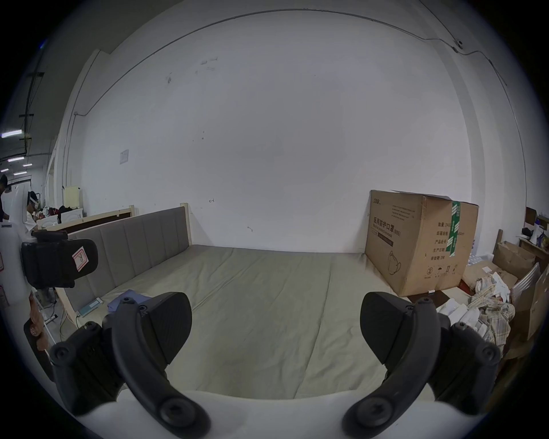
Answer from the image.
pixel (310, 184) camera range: 113.9 cm
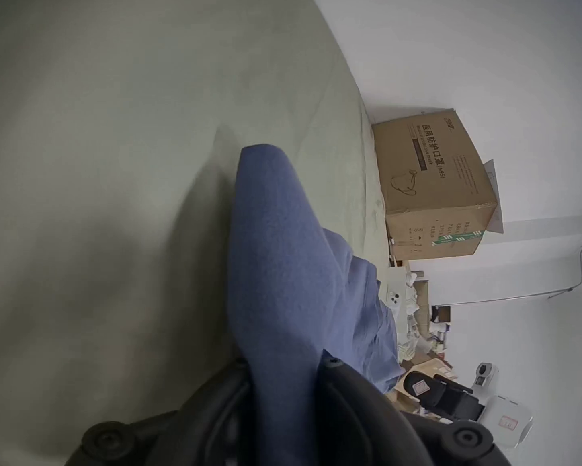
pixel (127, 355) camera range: 6.0 cm
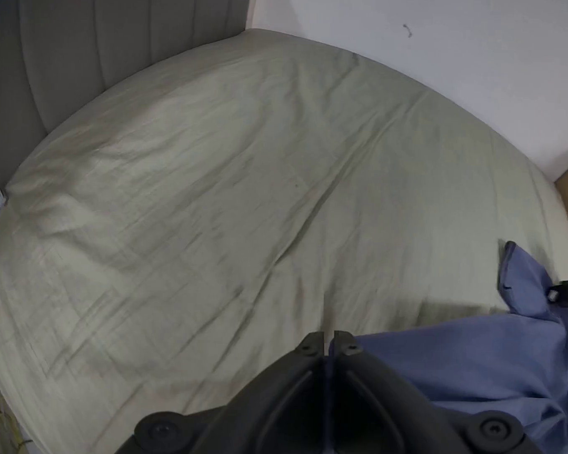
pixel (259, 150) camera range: 30.8 cm
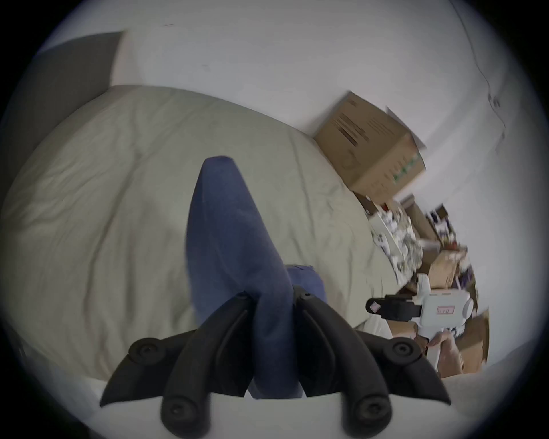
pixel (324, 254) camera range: 43.5 cm
